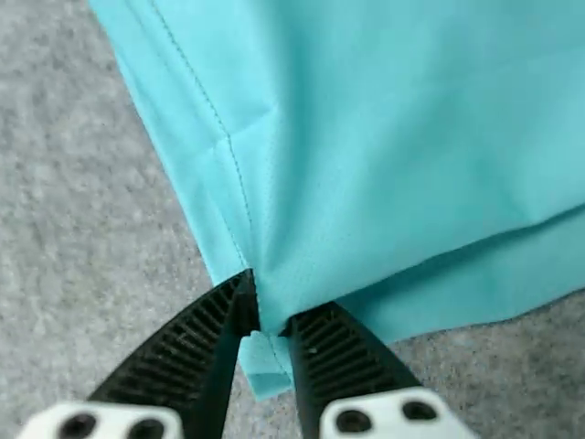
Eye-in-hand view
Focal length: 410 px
<question>How far away does the point at (377, 373) sit from the point where this was shot? A rough figure will do.</question>
<answer>87 mm</answer>
<question>How far away does the point at (527, 186) sit from the point where this was shot? A rough figure will do.</question>
<answer>118 mm</answer>
<question>How far away does the point at (131, 226) sit from the point where this was shot? A rough figure will do.</question>
<answer>140 mm</answer>
<question>How far away does the point at (83, 194) sit from the point where this was shot? A rough figure will do.</question>
<answer>140 mm</answer>
<question>How far away does the point at (83, 280) sit from the point where this was shot? A rough figure will do.</question>
<answer>143 mm</answer>
<question>How far away does the point at (31, 163) sit from the point where this was shot? A rough figure will do.</question>
<answer>141 mm</answer>
